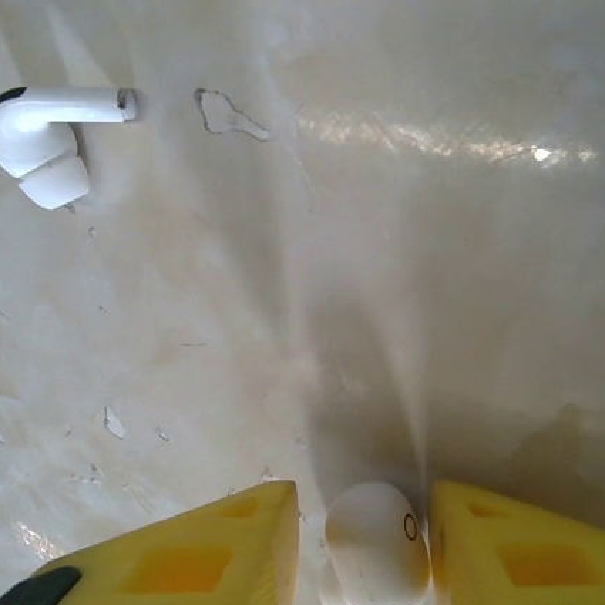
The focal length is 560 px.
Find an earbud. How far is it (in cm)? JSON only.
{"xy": [33, 143], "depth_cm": 10.5}
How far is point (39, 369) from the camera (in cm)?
14.2
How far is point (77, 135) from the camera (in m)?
0.115
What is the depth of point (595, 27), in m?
0.067
